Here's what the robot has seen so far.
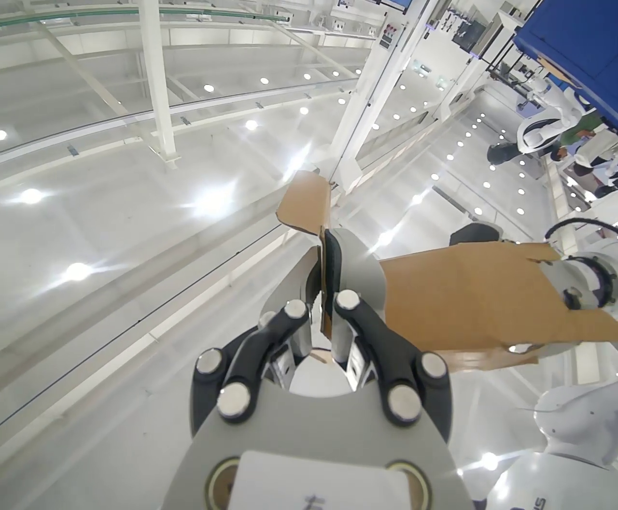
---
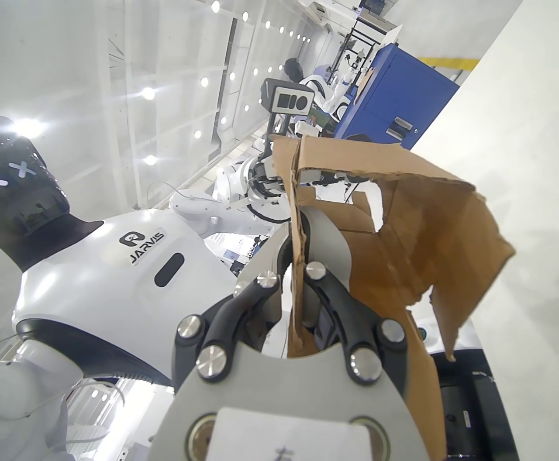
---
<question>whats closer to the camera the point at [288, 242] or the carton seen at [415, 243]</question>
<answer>The point at [288, 242], it seems.</answer>
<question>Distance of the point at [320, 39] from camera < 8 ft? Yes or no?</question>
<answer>no</answer>
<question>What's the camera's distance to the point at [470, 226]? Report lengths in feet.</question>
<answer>I'd say 0.3 ft.</answer>
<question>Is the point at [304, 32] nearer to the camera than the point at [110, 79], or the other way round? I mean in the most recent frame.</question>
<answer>It's the point at [110, 79].</answer>
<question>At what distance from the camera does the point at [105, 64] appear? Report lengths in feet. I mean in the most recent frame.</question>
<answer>9.0 ft, roughly.</answer>
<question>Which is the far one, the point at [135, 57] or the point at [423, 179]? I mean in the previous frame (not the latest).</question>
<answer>The farther one is the point at [423, 179].</answer>
